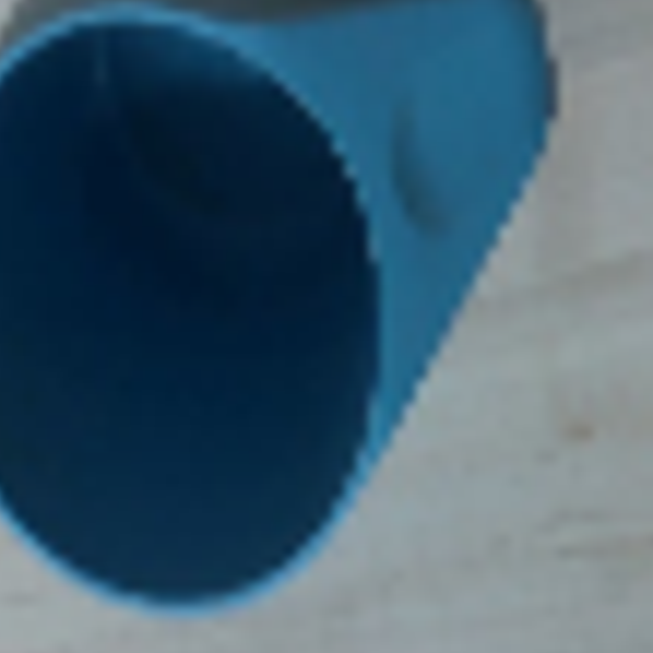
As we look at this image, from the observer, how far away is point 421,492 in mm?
384

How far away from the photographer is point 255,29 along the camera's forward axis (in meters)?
0.226

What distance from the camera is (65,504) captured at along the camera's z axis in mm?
262

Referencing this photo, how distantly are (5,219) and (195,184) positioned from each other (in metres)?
0.080

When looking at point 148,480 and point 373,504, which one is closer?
point 148,480

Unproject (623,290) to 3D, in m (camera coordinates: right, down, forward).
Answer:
(0.074, -0.007, 0.363)

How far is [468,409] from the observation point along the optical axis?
376 mm

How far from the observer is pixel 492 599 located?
0.390 m

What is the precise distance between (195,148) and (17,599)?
109 mm

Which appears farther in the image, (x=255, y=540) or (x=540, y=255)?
(x=540, y=255)

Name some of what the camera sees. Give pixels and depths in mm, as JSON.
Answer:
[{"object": "blue cup", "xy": [207, 243], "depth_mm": 363}]

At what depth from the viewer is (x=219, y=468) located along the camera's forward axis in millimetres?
282

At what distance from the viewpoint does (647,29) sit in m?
0.345

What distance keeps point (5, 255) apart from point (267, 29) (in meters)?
0.085

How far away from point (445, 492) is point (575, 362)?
0.143 feet

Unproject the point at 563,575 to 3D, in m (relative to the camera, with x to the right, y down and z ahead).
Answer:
(0.063, 0.050, 0.386)

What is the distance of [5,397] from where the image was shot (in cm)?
26.8
